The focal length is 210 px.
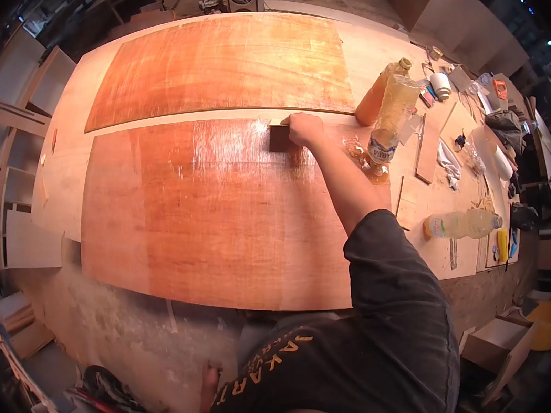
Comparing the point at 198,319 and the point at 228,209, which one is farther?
the point at 198,319

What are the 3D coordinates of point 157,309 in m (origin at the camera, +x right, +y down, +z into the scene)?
(-0.911, 0.798, 1.313)

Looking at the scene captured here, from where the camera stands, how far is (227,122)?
653 millimetres

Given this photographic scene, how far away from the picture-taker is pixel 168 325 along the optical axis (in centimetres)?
131.8

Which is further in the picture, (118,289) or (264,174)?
(118,289)

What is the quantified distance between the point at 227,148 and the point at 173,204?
249 millimetres

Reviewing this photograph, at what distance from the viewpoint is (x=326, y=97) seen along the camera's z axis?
663 millimetres

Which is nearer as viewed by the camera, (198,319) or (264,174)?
(264,174)

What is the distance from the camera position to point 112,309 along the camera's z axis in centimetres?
130.4

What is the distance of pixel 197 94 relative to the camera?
659mm

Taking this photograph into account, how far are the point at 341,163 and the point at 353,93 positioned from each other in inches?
17.80

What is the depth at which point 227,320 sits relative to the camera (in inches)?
53.71

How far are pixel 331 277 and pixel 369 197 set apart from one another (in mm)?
331

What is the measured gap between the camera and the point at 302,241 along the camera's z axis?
2.009 feet

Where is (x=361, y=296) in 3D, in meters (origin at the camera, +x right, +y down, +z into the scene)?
(0.118, 0.122, 0.254)

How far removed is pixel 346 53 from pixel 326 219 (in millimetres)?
711

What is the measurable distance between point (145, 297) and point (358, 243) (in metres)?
1.64

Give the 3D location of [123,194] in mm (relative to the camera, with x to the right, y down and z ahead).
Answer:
(-534, -43, 607)

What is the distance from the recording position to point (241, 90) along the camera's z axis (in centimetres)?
66.2

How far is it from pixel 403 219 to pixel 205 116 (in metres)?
0.77

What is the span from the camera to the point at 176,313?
1.34 m
